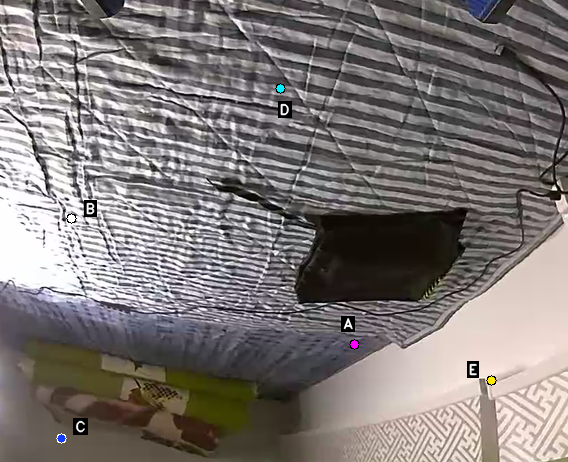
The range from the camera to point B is 64.5 centimetres.
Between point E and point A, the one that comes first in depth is point E.
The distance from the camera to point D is 40.5 centimetres.
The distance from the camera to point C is 167.3 centimetres.
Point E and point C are 184.2 centimetres apart.
